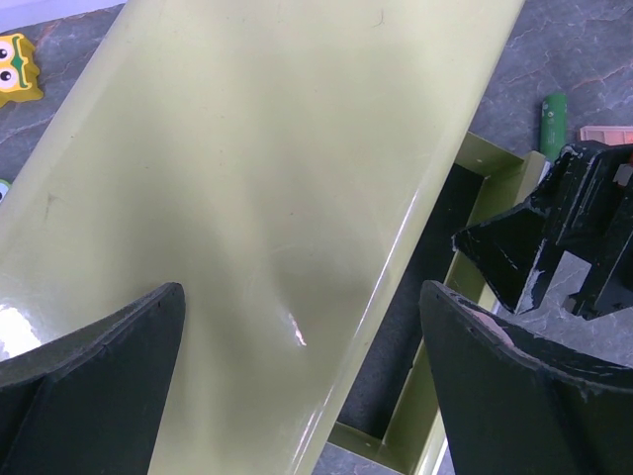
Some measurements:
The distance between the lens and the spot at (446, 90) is 18 centimetres.
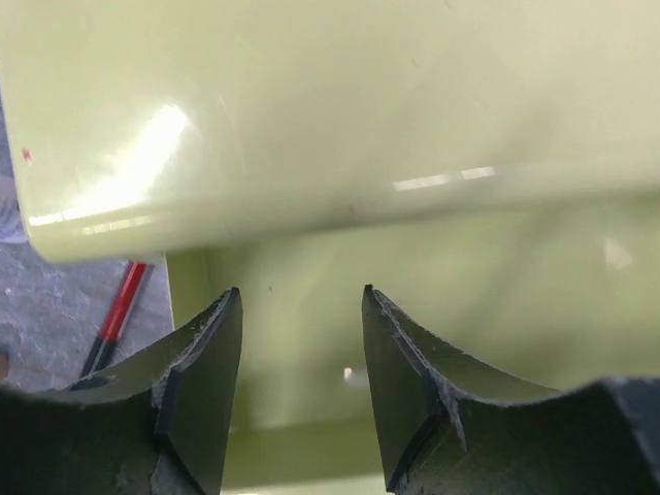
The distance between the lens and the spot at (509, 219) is 22 centimetres.
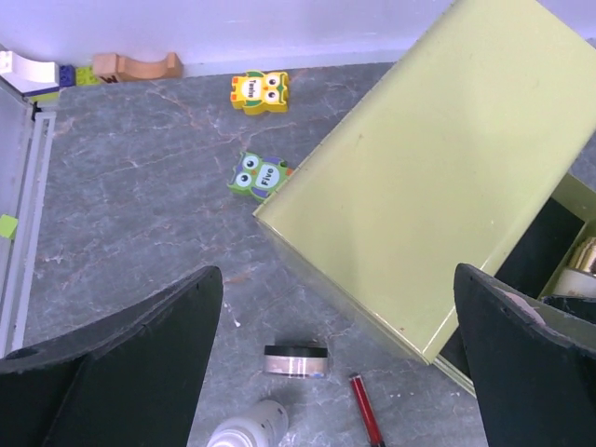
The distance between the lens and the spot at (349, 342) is 42 centimetres.
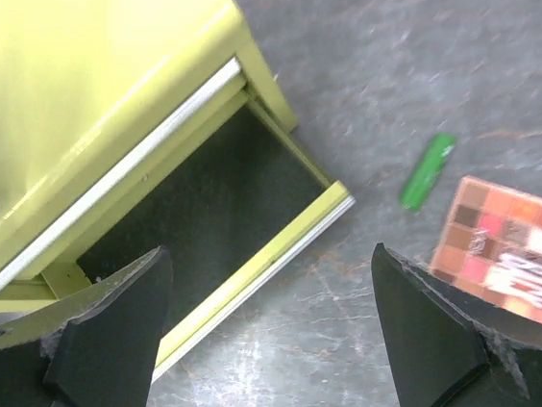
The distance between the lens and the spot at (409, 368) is 11 centimetres.
